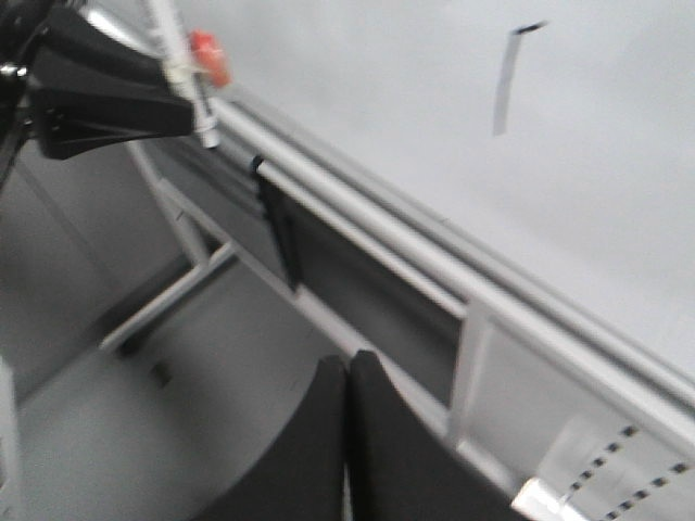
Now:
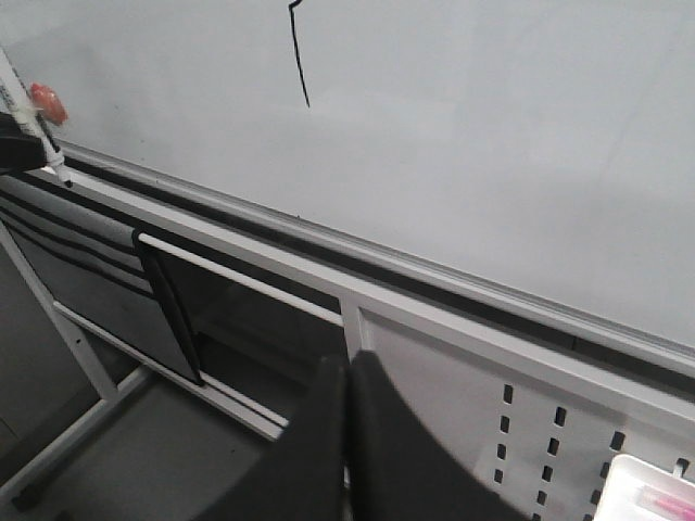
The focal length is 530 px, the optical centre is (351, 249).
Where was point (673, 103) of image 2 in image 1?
out of view
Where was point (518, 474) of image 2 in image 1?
[610, 481]
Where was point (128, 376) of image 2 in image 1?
[220, 248]
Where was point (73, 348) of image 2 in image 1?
[173, 222]
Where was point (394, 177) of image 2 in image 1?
[577, 231]
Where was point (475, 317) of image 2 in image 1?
[619, 364]
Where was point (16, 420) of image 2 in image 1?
[124, 274]
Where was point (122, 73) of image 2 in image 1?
[271, 24]
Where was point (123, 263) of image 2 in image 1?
[237, 180]
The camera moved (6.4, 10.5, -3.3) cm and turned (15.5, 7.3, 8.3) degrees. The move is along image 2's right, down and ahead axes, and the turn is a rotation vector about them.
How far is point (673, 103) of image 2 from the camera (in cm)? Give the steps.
Match in image 1: out of view, so can't triangulate
Depth by eye ~ 23.1 cm
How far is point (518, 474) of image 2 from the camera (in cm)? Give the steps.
Match in image 1: (610, 481)
Lens distortion: small
Without the rotation = (610, 481) rotated by (-15.5, -7.3, -8.3) degrees = (608, 615)
Shift in y = 615 - 474 = 141 px
Pixels from centre = 615 - 249 = 366 px
Depth = (focal length * move down - pixels from centre * move ahead) / shift = (530 * 10.5 - 366 * (-3.3)) / 141 = (5565 - (-1207.8)) / 141 = 6772.8 / 141 = 48.0 cm
